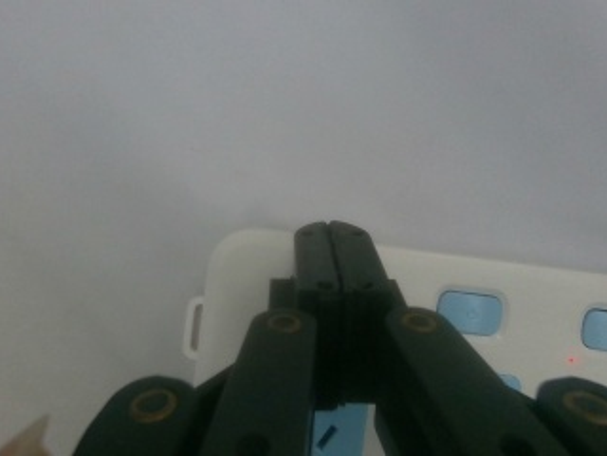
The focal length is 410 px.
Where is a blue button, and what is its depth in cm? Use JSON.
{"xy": [471, 312], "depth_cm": 11.6}
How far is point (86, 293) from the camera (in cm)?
14.4
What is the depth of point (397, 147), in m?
0.145
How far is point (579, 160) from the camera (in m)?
0.146
